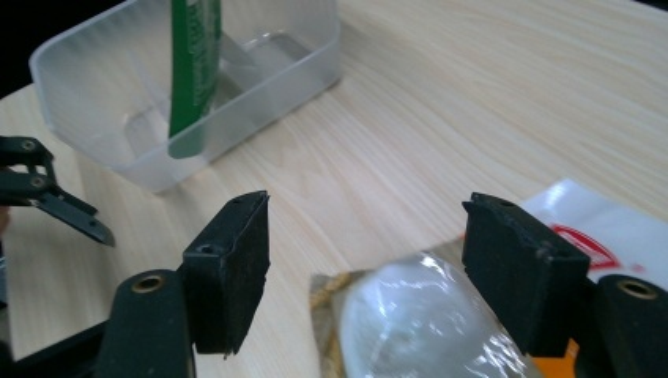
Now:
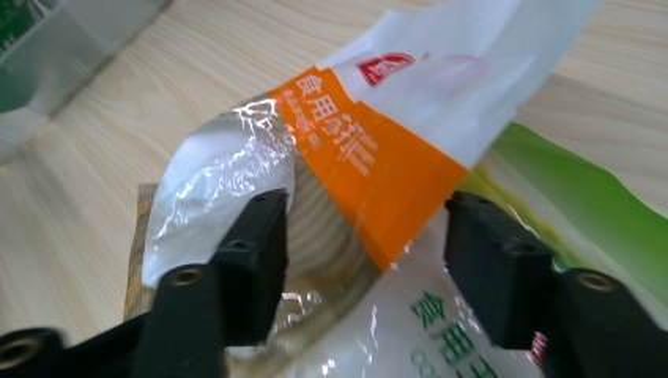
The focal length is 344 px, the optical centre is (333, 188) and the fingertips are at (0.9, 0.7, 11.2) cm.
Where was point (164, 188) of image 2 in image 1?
[371, 311]
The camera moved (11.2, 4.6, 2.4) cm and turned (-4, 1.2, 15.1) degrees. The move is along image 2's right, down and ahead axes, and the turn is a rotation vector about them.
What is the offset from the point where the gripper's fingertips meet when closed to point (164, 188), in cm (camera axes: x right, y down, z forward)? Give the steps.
Match in image 1: (371, 311)
Lens distortion: small
Without the rotation = (371, 311) rotated by (4, -1.2, -15.1) degrees = (390, 272)
Shift in x = 390 - 164 = 226 px
Pixels from centre = 390 - 333 = 57 px
Depth = (focal length · move right - pixels from centre · move ahead) / shift = (344 · 11.2 - 57 · 2.4) / 226 = (3852.8 - 136.8) / 226 = 3716 / 226 = 16.4 cm
Right of the camera = (x - centre x) · depth / focal length = (164 - 333) · 16.4 / 344 = -8.1 cm
Down from the camera = (y - centre y) · depth / focal length = (188 - 188) · 16.4 / 344 = 0.0 cm
From the fingertips = (right, down, depth) - fingertips = (-8.1, 0.0, 16.4) - (0.9, 0.7, 11.2) = (-9.0, -0.7, 5.2) cm
Would closing now pinch that exact spot? no
